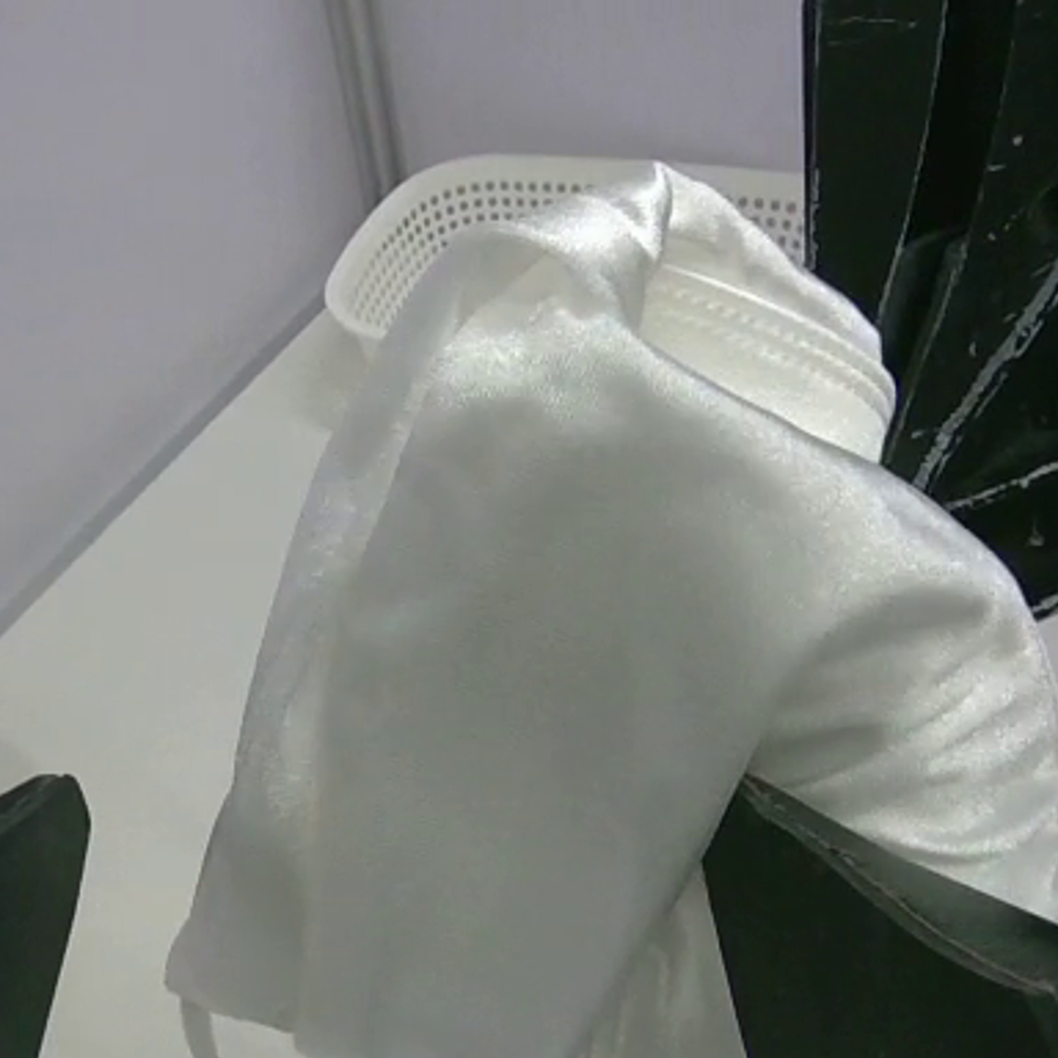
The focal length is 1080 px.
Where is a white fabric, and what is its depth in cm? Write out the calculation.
Position in the image: (607, 563)
Opposite edges: (209, 847), (917, 494)
Apparent size = √((917 − 209)² + (847 − 494)²) = 791 px
Real size ≈ 9.8 cm
Distance from the camera = focal length × real size ÷ apparent size = 1080 × 9.8 ÷ 791 = 13.4 cm
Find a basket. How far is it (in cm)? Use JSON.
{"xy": [472, 191], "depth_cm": 86.2}
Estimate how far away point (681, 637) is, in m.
0.123
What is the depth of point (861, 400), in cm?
13.8
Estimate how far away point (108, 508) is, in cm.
81.0
